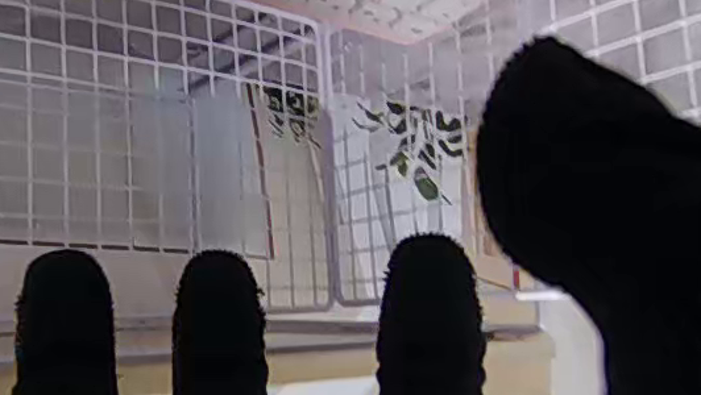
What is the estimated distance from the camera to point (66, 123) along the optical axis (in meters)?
0.433

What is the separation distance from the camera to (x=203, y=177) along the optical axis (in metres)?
0.487

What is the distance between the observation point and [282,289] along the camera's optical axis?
507 mm

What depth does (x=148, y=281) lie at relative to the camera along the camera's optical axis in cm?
44.1

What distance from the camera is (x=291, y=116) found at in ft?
1.823

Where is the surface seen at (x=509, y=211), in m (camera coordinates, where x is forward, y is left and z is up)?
(0.081, -0.017, -0.002)

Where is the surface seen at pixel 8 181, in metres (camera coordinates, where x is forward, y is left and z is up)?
(0.402, 0.201, 0.010)

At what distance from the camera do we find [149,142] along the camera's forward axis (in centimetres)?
46.6

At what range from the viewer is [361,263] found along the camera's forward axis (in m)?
0.574

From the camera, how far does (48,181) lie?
417mm

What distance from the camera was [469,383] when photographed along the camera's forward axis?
13.9 centimetres

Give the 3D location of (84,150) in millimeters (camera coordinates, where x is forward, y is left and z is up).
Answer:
(436, 167, 29)
